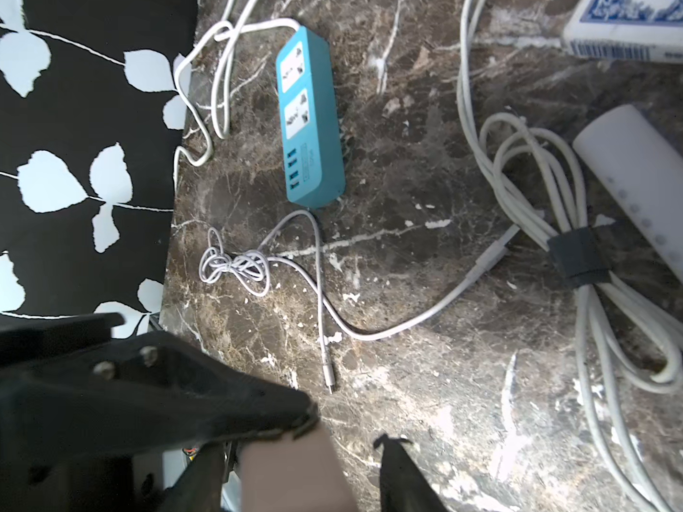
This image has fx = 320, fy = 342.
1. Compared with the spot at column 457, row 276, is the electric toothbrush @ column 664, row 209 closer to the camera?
Yes
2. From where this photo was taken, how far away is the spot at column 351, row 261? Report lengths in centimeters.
It's roughly 28.9 cm from the lens.
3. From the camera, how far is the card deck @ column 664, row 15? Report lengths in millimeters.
It's 161 mm away.
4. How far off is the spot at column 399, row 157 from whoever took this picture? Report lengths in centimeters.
About 26.5 cm.
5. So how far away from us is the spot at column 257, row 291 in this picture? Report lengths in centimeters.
Around 38.3 cm.
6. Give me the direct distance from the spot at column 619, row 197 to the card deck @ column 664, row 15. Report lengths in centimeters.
About 7.3 cm, straight-line.
